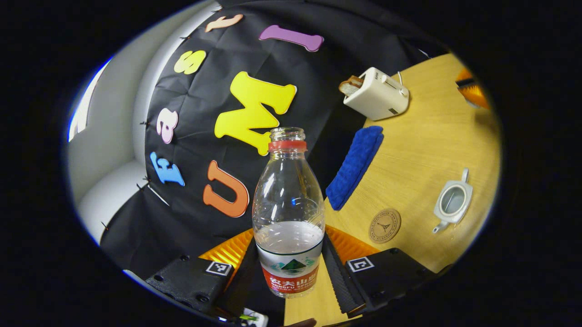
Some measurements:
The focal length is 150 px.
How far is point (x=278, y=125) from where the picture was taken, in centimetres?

Close to 53.9 centimetres.

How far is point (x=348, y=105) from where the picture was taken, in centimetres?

Close to 45.6 centimetres.

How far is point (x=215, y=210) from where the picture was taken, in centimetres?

Close to 66.9 centimetres.

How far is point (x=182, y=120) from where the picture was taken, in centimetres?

Close to 58.0 centimetres.

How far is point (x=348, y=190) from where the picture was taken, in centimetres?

Close to 47.8 centimetres.

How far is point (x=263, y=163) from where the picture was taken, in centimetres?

Close to 59.6 centimetres.

